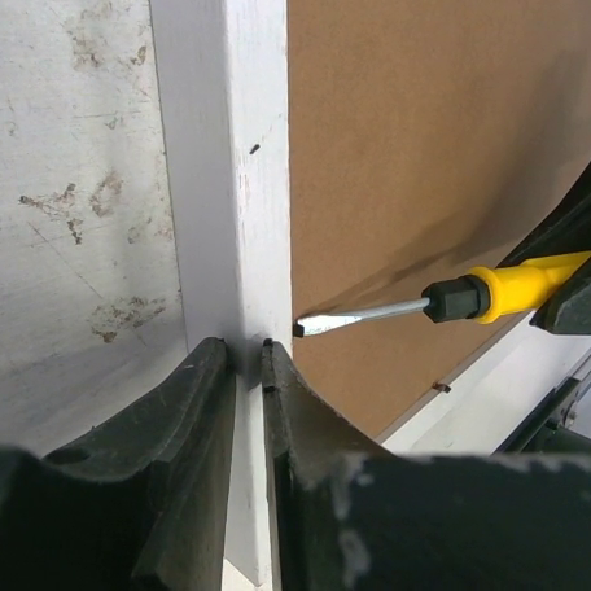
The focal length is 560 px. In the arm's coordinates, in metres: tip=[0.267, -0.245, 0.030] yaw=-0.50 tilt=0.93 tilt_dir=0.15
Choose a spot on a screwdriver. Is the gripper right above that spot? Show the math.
Screwdriver: pixel (490, 293)
Going straight down, the gripper lands at: (244, 350)
Gap right in the picture ≈ 0.081 m
Gap up in the picture ≈ 0.001 m
Picture right, in the arm's axes = (cos(yaw), sin(yaw)) = (cos(-0.50), sin(-0.50)) = (0.878, -0.479)
Picture up, in the arm's axes = (-sin(yaw), cos(yaw)) = (0.479, 0.878)
Move = gap right × picture right + gap up × picture up = 0.081 × (0.878, -0.479) + 0.001 × (0.479, 0.878) = (0.072, -0.038) m
New position = tip + move = (0.267, -0.245) + (0.072, -0.038) = (0.339, -0.283) m
Length of the move = √(0.072² + (-0.038)²) = 0.081 m
Lined up (within 0.02 m)? 0.081 ≥ 0.02, so no
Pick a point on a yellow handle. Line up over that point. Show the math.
Yellow handle: pixel (524, 283)
Going straight down, the gripper lands at: (244, 350)
Gap right in the picture ≈ 0.098 m
Gap up in the picture ≈ 0.001 m
Picture right, in the arm's axes = (cos(yaw), sin(yaw)) = (cos(-0.50), sin(-0.50)) = (0.878, -0.479)
Picture up, in the arm's axes = (-sin(yaw), cos(yaw)) = (0.479, 0.878)
Move = gap right × picture right + gap up × picture up = 0.098 × (0.878, -0.479) + 0.001 × (0.479, 0.878) = (0.087, -0.046) m
New position = tip + move = (0.267, -0.245) + (0.087, -0.046) = (0.354, -0.291) m
Length of the move = √(0.087² + (-0.046)²) = 0.098 m
Already lined up (within 0.02 m)? 0.098 ≥ 0.02, so no
